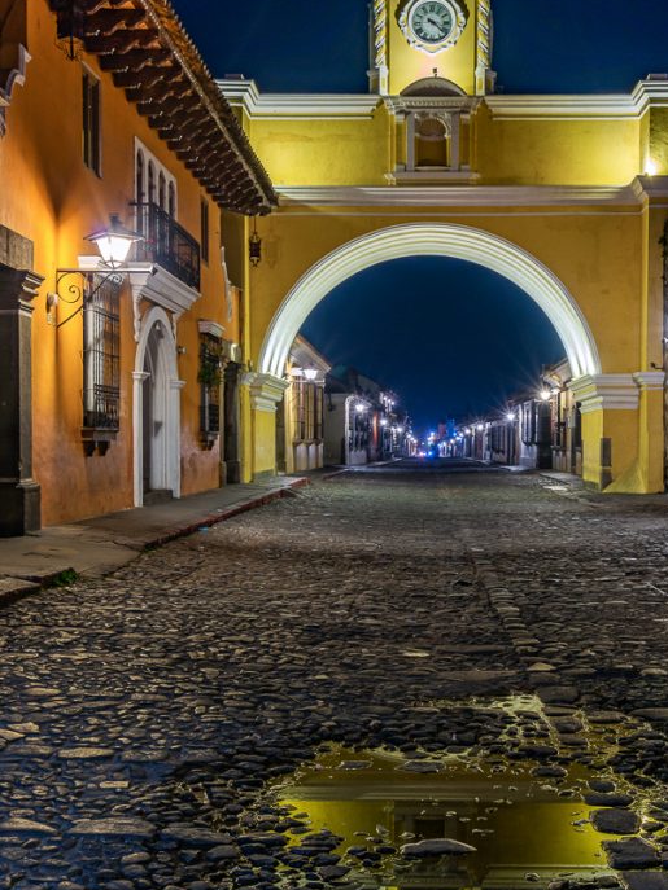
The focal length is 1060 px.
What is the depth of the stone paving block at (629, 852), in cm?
288.3
